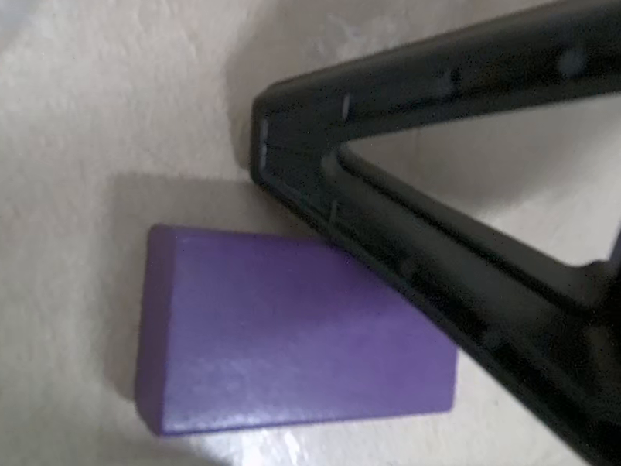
straight-line distance the point at (614, 77) to the point at (66, 381) (millimeters)	83
farther target (the point at (614, 77), the point at (260, 119))	point at (260, 119)
the point at (66, 381) camera range (millimeters)	75
farthest of the point at (134, 8) and the point at (350, 40)	point at (350, 40)
the point at (190, 197) observed depth (millimeters)	89
measured depth of the point at (220, 322) (millimeters)	80
